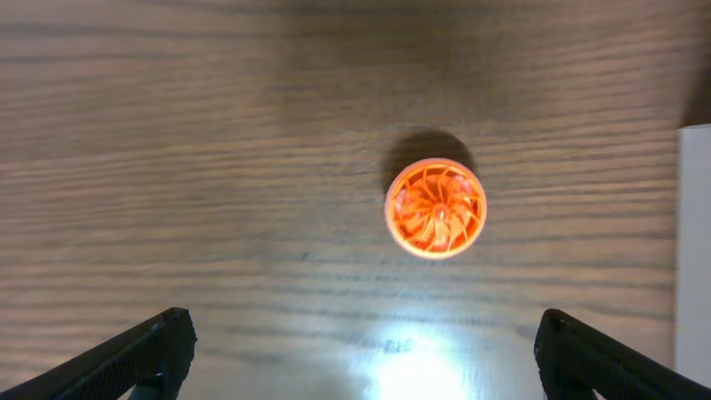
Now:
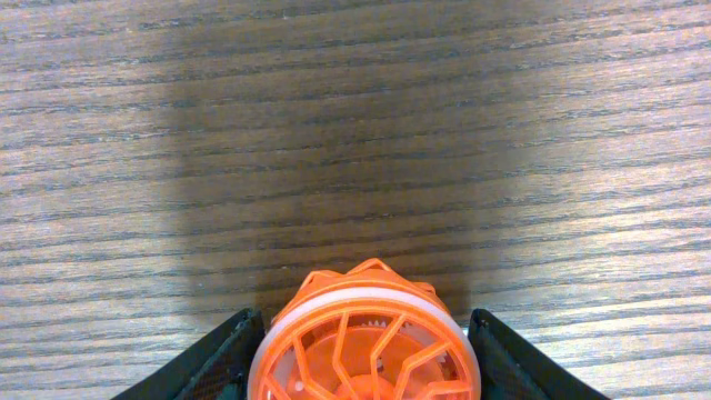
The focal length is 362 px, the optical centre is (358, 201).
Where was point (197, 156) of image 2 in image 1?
[338, 110]
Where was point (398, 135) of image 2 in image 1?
[427, 102]
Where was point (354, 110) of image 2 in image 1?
[408, 91]
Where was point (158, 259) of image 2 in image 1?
[315, 158]
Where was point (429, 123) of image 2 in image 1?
[441, 98]
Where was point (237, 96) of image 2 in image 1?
[357, 84]
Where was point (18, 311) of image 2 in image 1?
[250, 182]
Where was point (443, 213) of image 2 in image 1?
[448, 140]
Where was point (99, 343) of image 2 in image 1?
[283, 200]
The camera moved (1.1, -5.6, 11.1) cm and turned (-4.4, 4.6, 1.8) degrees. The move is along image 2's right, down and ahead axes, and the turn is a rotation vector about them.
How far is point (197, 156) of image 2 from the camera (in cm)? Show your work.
Match in image 1: (338, 110)
Lens distortion: small
Without the rotation = (338, 110) rotated by (4.4, -4.6, -1.8) degrees = (304, 80)
Parallax in x = 304 - 197 = 107 px
Pixels from centre = 304 - 358 = -54 px
Depth = (focal length * move right - pixels from centre * move ahead) / parallax = (362 * 1.1 - (-54) * 11.1) / 107 = (398.2 - (-599.4)) / 107 = 997.6 / 107 = 9.3 cm
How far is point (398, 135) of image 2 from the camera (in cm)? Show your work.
Match in image 1: (427, 102)
Lens distortion: small
Without the rotation = (427, 102) rotated by (4.4, -4.6, -1.8) degrees = (395, 71)
Parallax in y = 71 - 135 = -64 px
Pixels from centre = 71 - 201 = -130 px
Depth = (focal length * move down - pixels from centre * move ahead) / parallax = (362 * (-5.6) - (-130) * 11.1) / (-64) = (-2027.2 - (-1443)) / (-64) = -584.2 / (-64) = 9.1 cm
